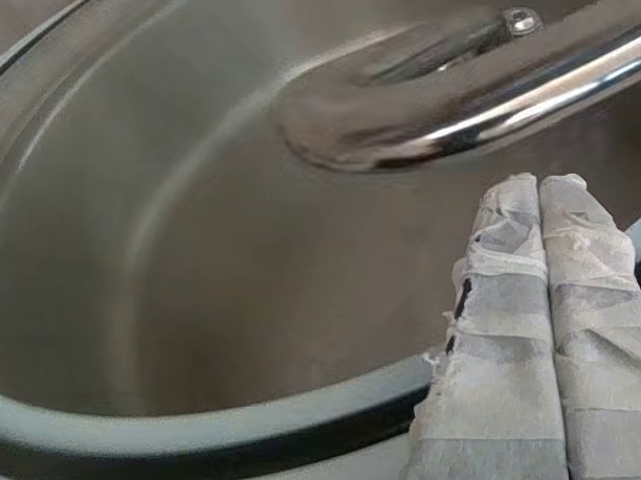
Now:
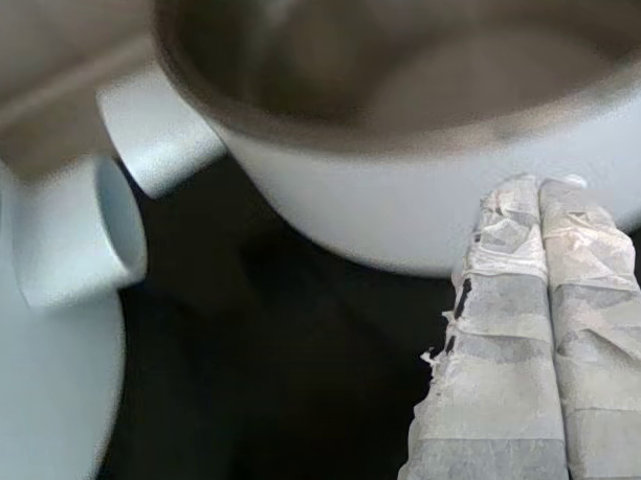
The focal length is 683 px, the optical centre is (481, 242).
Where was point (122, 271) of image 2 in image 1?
out of view
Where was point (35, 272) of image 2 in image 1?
out of view
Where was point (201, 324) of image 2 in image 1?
out of view
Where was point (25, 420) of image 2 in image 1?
out of view
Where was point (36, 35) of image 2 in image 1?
out of view
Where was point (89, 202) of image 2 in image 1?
out of view
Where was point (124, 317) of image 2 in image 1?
out of view
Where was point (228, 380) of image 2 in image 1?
out of view
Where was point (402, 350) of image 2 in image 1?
out of view
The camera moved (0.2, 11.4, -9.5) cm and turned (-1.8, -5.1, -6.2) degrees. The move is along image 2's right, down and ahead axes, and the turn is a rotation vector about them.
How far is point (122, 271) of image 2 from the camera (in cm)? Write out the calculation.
In image 1: out of view, so can't triangulate
Estimated depth ≈ 29.4 cm
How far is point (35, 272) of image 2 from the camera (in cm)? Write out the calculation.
In image 1: out of view, so can't triangulate
Estimated depth ≈ 28.9 cm
